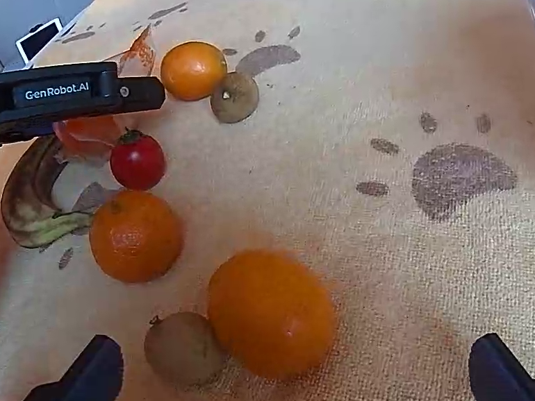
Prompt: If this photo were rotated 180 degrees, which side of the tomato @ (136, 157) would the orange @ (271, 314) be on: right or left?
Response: left

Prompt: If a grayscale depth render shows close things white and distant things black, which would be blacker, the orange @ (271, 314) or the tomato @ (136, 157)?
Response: the tomato

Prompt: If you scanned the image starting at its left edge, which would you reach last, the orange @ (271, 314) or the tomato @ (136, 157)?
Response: the orange

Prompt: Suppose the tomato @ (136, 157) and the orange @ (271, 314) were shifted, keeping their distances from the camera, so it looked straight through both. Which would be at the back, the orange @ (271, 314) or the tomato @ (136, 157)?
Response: the tomato

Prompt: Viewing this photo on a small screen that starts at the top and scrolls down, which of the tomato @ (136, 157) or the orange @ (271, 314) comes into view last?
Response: the orange

